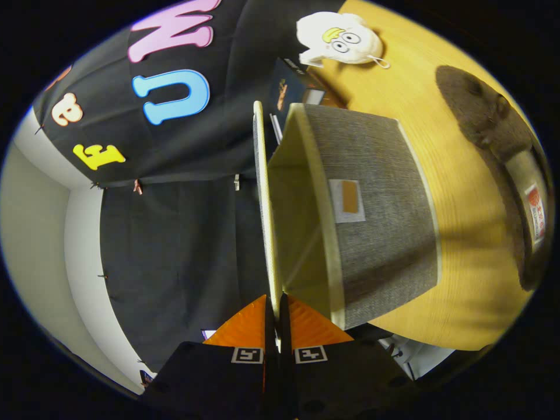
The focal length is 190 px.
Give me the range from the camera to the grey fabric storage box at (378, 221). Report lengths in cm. 15.2 cm.
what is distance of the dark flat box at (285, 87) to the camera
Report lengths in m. About 0.341 m from the camera.
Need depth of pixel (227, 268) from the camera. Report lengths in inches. Close to 39.0 in.
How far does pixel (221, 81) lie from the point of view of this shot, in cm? About 53.1 cm from the camera.
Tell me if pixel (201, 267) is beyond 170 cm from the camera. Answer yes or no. No.
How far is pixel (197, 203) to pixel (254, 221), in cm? It comes to 37.2 cm.
